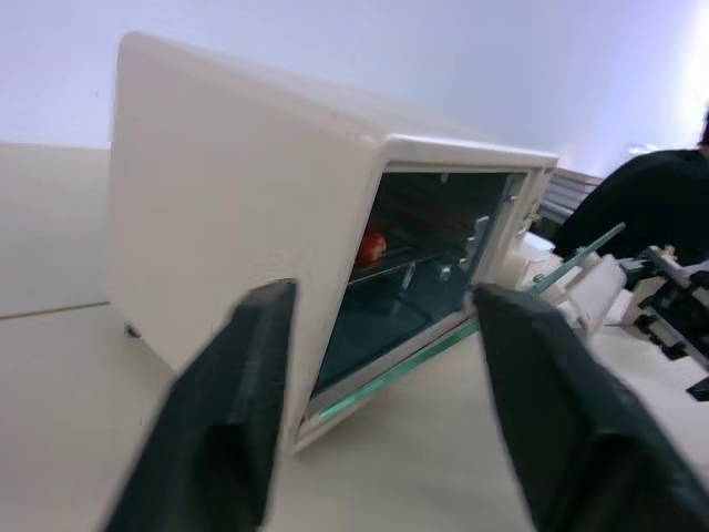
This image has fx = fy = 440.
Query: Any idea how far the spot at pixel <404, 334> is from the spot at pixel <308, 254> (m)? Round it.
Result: 0.18 m.
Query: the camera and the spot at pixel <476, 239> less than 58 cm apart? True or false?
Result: True.
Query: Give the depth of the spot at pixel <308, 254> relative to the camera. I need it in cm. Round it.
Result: 17 cm.
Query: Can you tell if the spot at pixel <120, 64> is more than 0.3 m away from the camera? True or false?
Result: False.
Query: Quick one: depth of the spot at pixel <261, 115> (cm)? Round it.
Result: 17 cm.
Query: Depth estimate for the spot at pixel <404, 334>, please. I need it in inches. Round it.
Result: 13 in.
